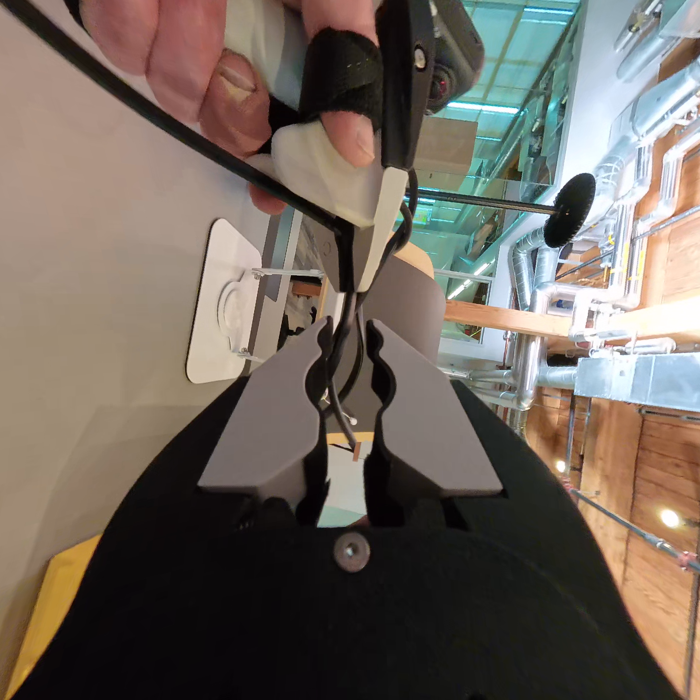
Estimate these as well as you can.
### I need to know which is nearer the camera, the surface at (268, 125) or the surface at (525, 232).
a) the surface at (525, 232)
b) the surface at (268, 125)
b) the surface at (268, 125)

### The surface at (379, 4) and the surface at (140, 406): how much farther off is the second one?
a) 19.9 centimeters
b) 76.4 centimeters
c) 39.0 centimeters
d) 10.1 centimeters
a) 19.9 centimeters

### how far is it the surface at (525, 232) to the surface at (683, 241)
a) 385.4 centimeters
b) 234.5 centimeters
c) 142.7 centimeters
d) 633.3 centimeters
c) 142.7 centimeters

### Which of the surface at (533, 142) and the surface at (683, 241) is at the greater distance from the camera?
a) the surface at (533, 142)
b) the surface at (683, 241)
a) the surface at (533, 142)

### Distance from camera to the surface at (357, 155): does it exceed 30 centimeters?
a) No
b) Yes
a) No

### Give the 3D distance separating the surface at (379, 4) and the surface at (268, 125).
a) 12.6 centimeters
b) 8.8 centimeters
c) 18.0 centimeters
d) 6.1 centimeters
d) 6.1 centimeters

